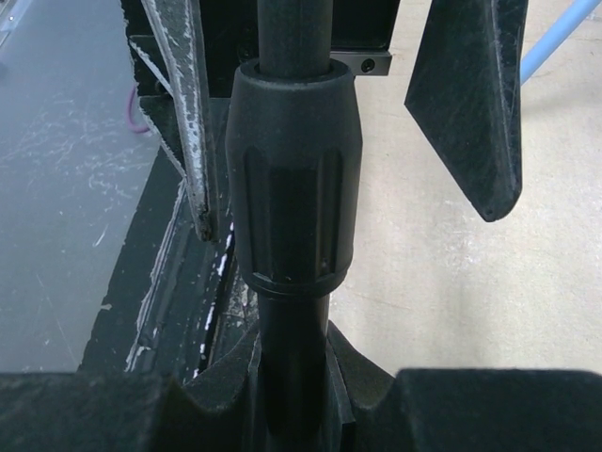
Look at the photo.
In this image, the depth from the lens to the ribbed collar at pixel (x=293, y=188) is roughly 67mm.
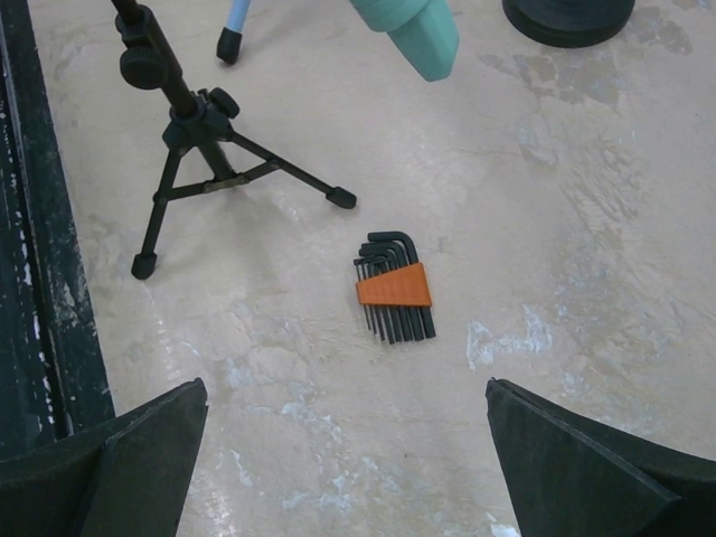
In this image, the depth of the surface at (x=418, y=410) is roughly 312mm.
